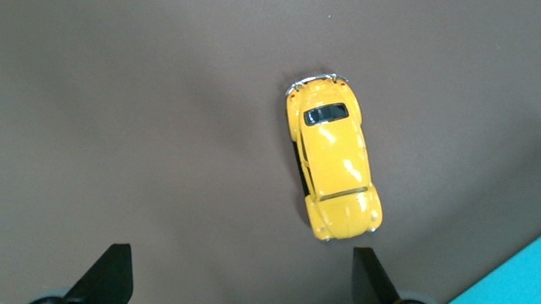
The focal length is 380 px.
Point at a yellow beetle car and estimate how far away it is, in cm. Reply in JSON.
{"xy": [342, 200], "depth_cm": 23.6}
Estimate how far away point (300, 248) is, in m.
0.27
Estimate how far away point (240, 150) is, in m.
0.26
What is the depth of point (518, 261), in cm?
26.4
